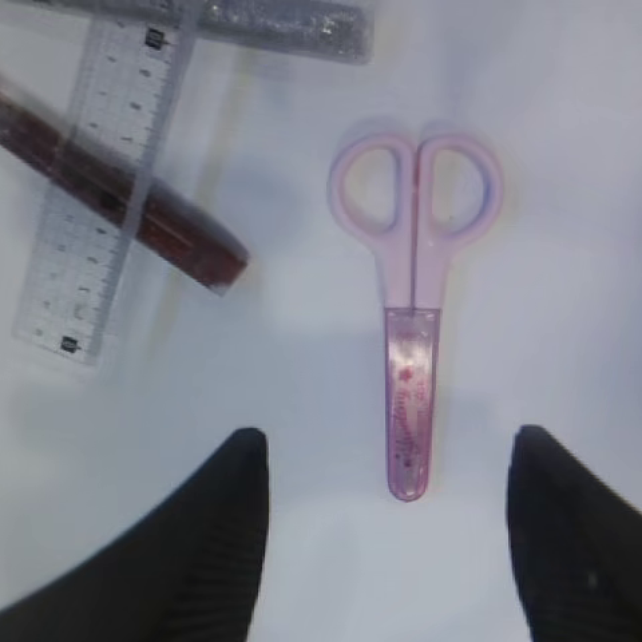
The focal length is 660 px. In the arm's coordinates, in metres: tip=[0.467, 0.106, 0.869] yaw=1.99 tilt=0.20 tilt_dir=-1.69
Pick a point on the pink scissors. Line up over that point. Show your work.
Pink scissors: at (412, 314)
Going straight down, the gripper lands at: (433, 321)
Gap right in the picture ≈ -0.007 m
Gap up in the picture ≈ 0.002 m
Picture right, in the arm's axes = (cos(yaw), sin(yaw)) = (cos(1.99), sin(1.99)) = (-0.407, 0.913)
Picture up, in the arm's axes = (-sin(yaw), cos(yaw)) = (-0.913, -0.407)
Move = gap right × picture right + gap up × picture up = -0.007 × (-0.407, 0.913) + 0.002 × (-0.913, -0.407) = (0.001, -0.007) m
Target = tip + move = (0.467, 0.106) + (0.001, -0.007) = (0.468, 0.099) m
Length of the move = √(0.001² + (-0.007)²) = 0.007 m
Lined up before the move (within 0.02 m)? 0.007 < 0.02, so yes
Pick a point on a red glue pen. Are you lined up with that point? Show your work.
Red glue pen: at (92, 181)
Going straight down, the gripper lands at: (433, 321)
Gap right in the picture ≈ -0.109 m
Gap up in the picture ≈ 0.042 m
Picture right, in the arm's axes = (cos(yaw), sin(yaw)) = (cos(1.99), sin(1.99)) = (-0.407, 0.913)
Picture up, in the arm's axes = (-sin(yaw), cos(yaw)) = (-0.913, -0.407)
Move = gap right × picture right + gap up × picture up = -0.109 × (-0.407, 0.913) + 0.042 × (-0.913, -0.407) = (0.006, -0.117) m
Target = tip + move = (0.467, 0.106) + (0.006, -0.117) = (0.473, -0.011) m
Length of the move = √(0.006² + (-0.117)²) = 0.117 m
Lined up (within 0.02 m)? 0.117 ≥ 0.02, so no
